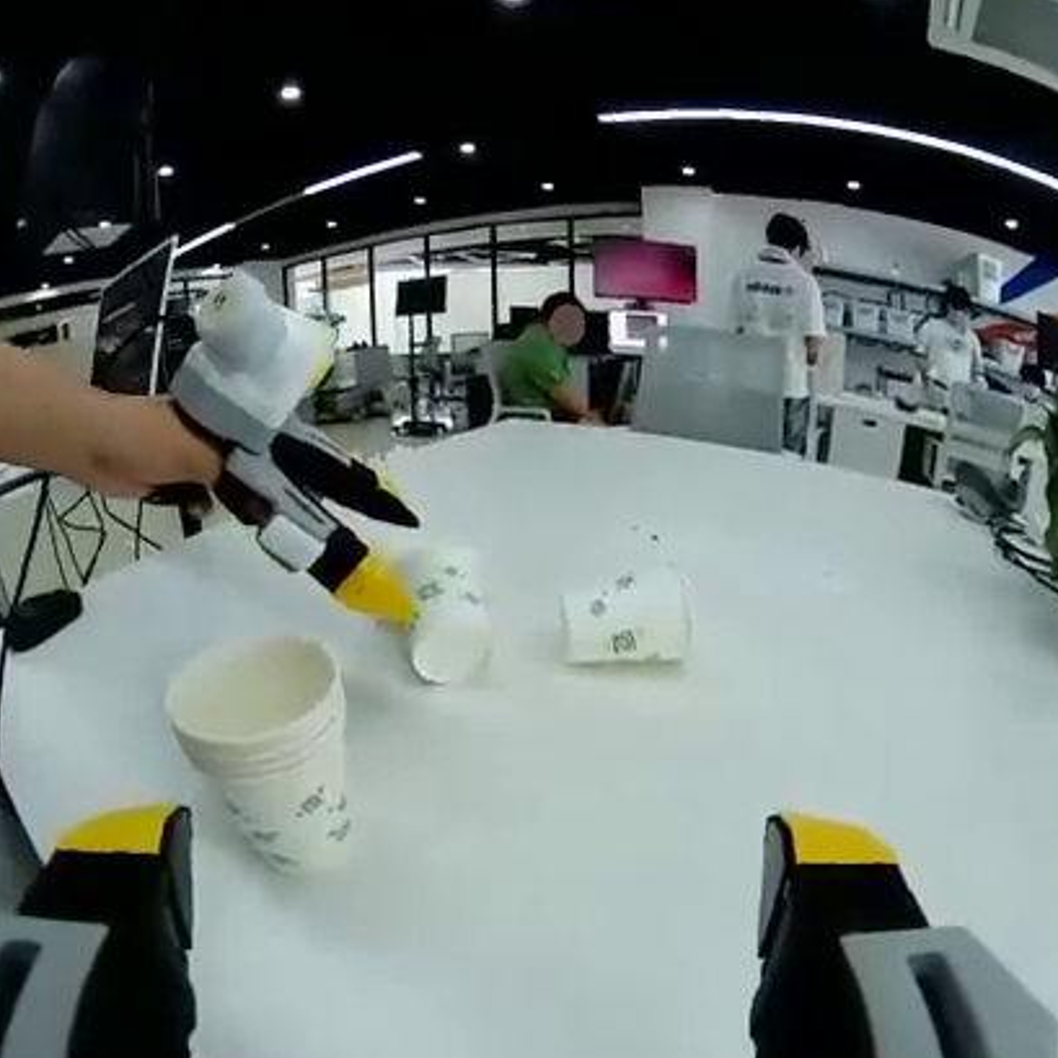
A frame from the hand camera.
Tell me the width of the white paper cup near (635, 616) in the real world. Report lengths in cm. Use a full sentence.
The width of the white paper cup near (635, 616) is 6 centimetres.
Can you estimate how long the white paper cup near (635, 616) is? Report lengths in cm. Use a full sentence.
The real-world length of the white paper cup near (635, 616) comes to approximately 8 centimetres.
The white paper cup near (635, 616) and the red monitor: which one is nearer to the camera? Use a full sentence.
Weighing the white paper cup near (635, 616) against the red monitor for camera distance, the nearer is the white paper cup.
